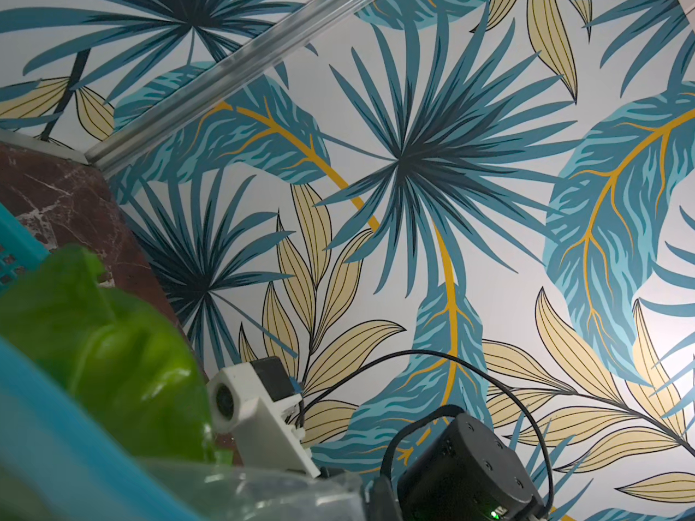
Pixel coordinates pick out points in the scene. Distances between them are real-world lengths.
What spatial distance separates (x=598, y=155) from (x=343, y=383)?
1.839ft

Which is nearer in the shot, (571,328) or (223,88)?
(571,328)

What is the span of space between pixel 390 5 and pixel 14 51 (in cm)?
51.8

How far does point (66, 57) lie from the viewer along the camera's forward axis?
0.495 m

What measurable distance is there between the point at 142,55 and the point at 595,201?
721 millimetres

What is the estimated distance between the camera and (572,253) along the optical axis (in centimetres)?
59.4

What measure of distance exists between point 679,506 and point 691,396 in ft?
0.616

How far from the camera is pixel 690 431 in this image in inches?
22.75

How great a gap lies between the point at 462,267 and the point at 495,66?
1.027ft

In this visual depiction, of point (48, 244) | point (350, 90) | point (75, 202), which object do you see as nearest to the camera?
point (48, 244)

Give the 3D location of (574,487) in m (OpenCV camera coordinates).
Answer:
(0.402, 0.378, 0.607)

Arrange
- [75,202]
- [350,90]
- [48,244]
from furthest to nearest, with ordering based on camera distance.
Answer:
[350,90] → [75,202] → [48,244]

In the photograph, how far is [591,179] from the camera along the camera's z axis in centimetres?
58.7

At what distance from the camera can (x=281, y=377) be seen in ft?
0.775

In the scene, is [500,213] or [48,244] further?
[500,213]

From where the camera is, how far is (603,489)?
1.970 ft

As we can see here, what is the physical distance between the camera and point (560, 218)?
23.45 inches

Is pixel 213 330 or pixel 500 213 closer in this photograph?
pixel 500 213

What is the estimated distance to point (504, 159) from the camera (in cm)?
60.8

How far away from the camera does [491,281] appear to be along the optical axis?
2.015 ft

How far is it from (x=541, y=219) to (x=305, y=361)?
46.9 centimetres

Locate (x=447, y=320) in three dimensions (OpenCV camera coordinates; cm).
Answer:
(17.6, 10.0, 62.7)

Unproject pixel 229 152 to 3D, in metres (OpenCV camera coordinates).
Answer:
(-0.208, -0.177, 0.674)
